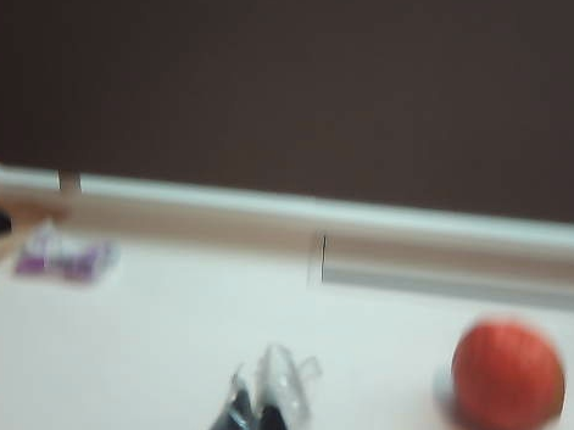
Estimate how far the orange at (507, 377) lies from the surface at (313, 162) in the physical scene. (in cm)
Approximately 34.4 cm.

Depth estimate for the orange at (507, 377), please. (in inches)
Its depth is about 14.0 in.

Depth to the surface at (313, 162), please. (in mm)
Somewhere near 636 mm.

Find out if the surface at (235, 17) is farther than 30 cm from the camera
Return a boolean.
true

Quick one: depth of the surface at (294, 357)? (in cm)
The camera is 44.5 cm from the surface at (294, 357).

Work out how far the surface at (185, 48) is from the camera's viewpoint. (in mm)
Estimated at 584 mm.

